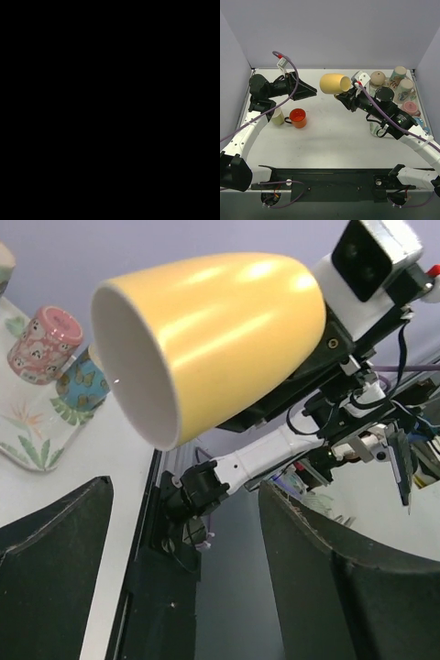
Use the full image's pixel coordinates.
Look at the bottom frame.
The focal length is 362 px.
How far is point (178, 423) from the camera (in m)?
0.147
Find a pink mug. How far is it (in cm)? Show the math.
Pixel: (42, 344)
Edge pixels: (24, 379), (68, 313)
Size in pixels = √((68 − 24)² + (379 − 313)²) = 79 px
True size ≈ 13.9 cm
Distance = focal length × true size / size in pixels = 362 × 13.9 / 79 = 63.7 cm
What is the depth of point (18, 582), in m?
0.074
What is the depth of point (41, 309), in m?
0.590
